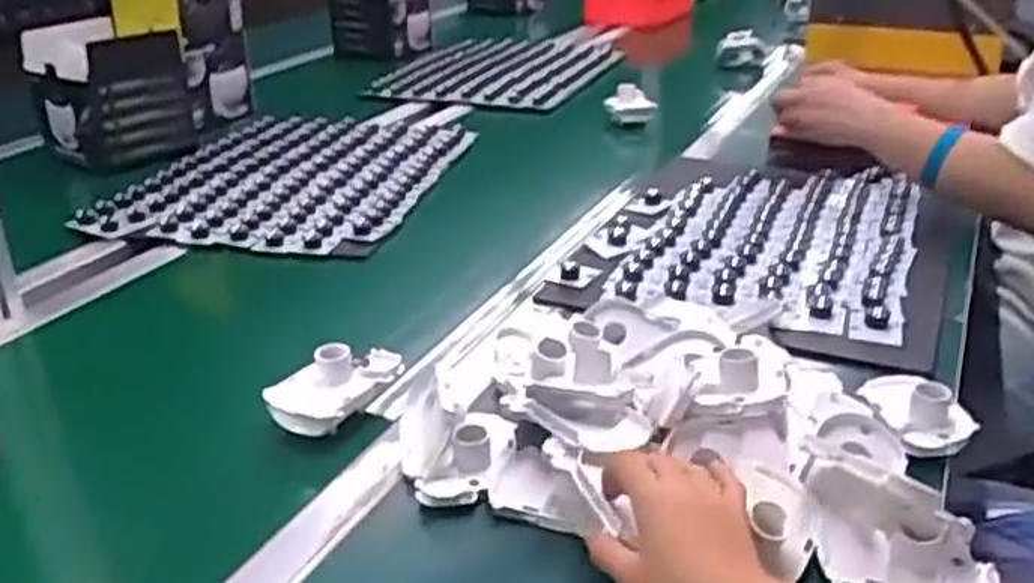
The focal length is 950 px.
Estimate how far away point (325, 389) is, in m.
0.72
